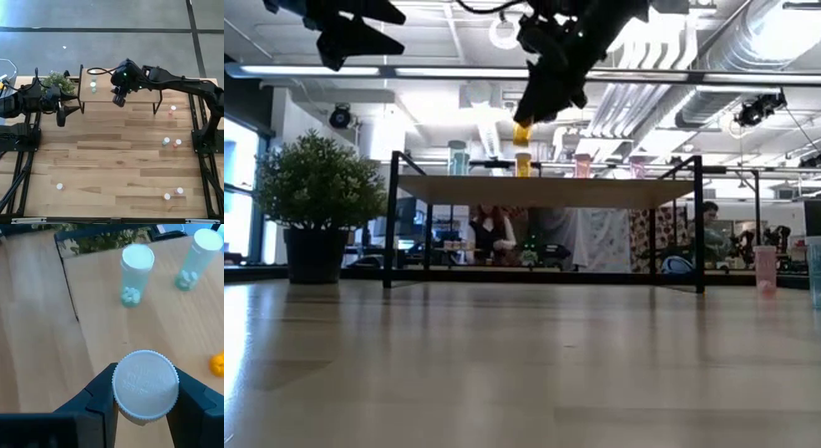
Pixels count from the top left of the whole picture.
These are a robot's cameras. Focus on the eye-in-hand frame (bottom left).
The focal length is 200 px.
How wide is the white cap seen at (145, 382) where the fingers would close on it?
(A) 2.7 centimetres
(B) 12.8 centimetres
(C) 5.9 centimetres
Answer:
(A) 2.7 centimetres
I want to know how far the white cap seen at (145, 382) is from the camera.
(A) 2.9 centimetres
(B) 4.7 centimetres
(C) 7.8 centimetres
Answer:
(C) 7.8 centimetres
